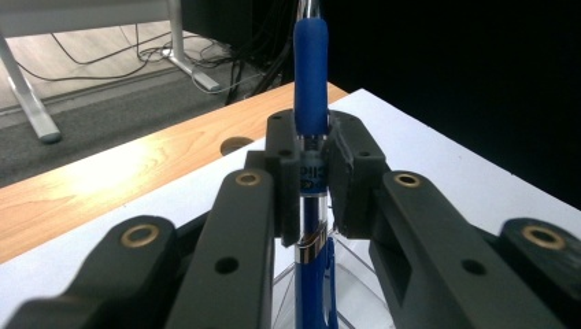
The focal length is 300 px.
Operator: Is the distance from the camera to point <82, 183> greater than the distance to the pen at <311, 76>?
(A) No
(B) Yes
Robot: B
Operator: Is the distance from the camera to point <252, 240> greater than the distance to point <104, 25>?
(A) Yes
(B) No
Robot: B
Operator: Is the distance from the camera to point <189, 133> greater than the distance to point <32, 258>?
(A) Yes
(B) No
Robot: A
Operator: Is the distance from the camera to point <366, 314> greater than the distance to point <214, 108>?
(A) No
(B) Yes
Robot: A
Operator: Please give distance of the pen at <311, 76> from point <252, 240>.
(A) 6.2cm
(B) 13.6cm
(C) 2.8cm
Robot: A
